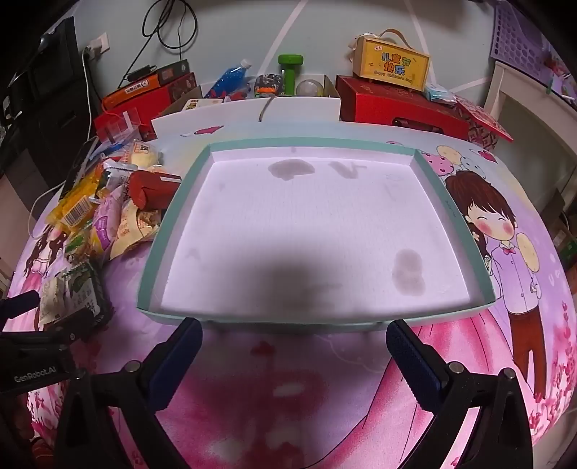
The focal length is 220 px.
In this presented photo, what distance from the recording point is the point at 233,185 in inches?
9.50

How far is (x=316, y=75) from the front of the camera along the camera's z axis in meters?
0.503

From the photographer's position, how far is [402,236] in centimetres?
19.6

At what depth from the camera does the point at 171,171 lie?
10.76 inches

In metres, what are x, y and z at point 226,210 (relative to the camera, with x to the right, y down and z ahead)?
(-0.068, -0.046, 0.219)

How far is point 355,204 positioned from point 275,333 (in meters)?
0.150

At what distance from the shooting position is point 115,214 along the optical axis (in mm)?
192

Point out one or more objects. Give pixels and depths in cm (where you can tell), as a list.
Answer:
- cartoon tablecloth (288,414): 11.9 cm
- blue bottle (230,77): 45.5 cm
- green dumbbell (290,72): 47.2 cm
- strap handle (398,33)
- red box (400,106): 36.3 cm

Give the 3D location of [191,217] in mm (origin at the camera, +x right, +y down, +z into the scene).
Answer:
(-106, -39, 215)

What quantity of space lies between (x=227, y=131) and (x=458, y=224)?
0.372m

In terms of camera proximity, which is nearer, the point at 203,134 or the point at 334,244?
the point at 334,244

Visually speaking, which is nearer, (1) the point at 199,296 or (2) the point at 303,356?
(2) the point at 303,356

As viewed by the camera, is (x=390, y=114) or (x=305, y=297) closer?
(x=305, y=297)

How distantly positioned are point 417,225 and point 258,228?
0.162m

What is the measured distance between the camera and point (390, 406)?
0.117 metres

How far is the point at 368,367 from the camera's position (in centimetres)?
13.5

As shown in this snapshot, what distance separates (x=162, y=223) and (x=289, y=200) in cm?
12.7

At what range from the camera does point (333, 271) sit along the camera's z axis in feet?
0.583
